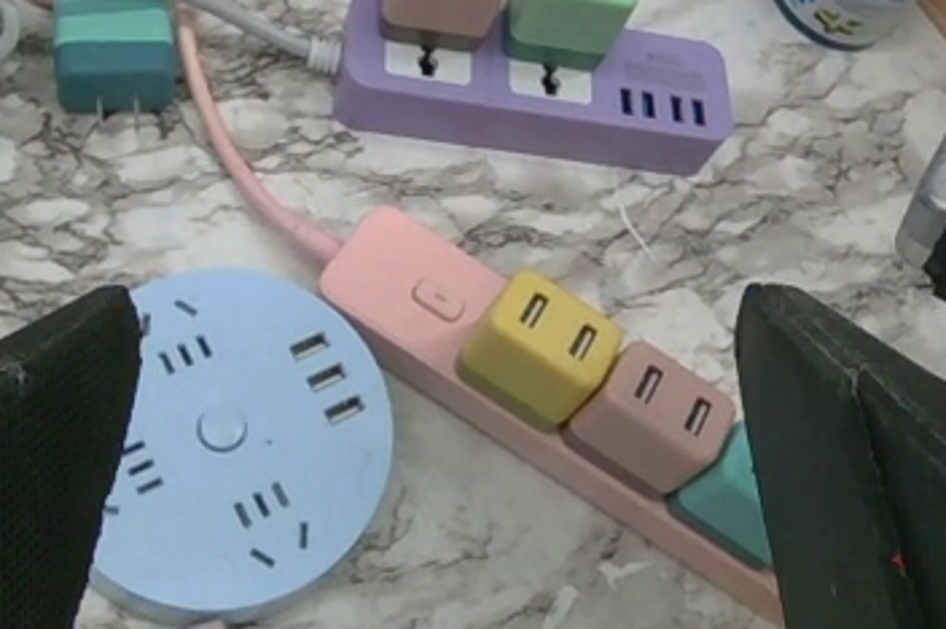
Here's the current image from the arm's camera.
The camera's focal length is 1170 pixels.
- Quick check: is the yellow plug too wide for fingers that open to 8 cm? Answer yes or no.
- No.
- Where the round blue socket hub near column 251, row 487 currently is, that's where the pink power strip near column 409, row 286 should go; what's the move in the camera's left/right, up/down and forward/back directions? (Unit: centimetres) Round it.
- 4 cm to the left; 6 cm down; 5 cm back.
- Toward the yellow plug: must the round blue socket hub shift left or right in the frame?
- Right.
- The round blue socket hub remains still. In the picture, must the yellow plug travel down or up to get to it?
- Down.
